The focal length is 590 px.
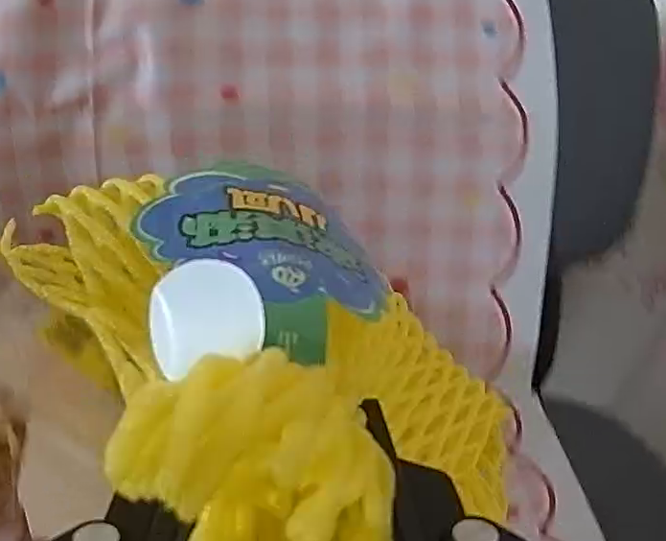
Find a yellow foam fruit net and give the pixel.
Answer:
[281,406]

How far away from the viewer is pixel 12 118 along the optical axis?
1.069 feet

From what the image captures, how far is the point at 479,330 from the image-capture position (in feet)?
1.36

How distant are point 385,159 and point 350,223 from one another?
0.05 m

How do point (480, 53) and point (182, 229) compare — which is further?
point (480, 53)

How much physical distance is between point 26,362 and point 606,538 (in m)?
0.33

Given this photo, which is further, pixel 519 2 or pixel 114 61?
pixel 519 2

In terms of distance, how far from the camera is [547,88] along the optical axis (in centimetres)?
37.1

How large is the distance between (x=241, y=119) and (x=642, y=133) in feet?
0.93

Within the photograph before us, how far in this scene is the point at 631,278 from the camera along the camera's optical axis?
649 millimetres

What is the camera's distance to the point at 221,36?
1.123ft

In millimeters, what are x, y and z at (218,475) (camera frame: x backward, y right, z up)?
(-84, -17, -31)

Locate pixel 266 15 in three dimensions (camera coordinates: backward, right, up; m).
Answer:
(-0.346, -0.039, 0.160)

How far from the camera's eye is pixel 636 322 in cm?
64.0

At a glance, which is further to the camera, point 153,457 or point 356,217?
point 356,217

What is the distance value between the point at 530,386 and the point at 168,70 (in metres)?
0.33

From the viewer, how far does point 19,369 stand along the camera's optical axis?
258mm

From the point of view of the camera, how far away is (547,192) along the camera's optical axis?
0.39m
